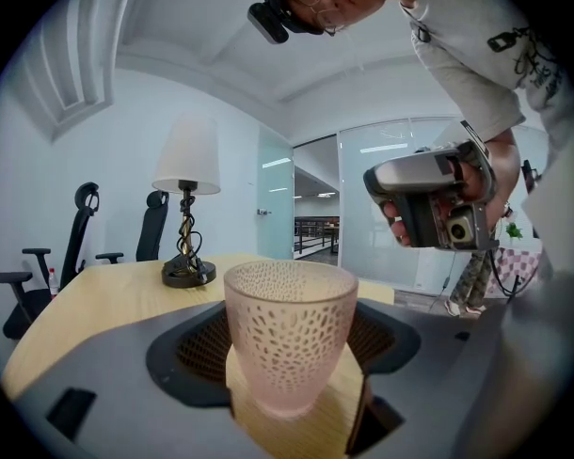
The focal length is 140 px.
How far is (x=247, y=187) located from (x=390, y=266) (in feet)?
7.186

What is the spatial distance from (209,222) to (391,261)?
229.2 cm

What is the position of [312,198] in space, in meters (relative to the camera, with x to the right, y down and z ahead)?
(0.817, -0.970, 4.404)

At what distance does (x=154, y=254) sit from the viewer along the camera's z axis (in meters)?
0.726

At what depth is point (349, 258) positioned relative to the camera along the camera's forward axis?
1965 mm

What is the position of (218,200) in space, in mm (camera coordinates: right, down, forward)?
(-781, -332, 1523)

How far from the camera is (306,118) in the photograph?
2239 mm

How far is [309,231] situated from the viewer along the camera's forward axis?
4261mm

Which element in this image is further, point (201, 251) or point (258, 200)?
point (258, 200)

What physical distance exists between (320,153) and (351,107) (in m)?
1.335

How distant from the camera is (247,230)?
186.2cm

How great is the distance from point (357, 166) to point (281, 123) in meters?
1.724

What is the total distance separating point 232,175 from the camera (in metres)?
1.647

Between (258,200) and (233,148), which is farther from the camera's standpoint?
(258,200)

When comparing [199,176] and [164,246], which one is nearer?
[199,176]

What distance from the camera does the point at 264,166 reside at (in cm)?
203.8

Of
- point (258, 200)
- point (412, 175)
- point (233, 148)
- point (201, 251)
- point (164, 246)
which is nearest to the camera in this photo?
point (412, 175)

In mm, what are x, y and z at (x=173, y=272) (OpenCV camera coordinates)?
(-233, 88, 240)

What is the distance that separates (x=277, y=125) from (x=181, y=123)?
2747 mm

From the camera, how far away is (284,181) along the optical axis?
2.388 meters

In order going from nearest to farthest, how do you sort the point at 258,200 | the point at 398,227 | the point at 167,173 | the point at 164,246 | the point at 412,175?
the point at 412,175 < the point at 398,227 < the point at 167,173 < the point at 164,246 < the point at 258,200

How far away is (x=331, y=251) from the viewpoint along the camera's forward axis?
3.836 meters

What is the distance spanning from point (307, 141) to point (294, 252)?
2347 mm
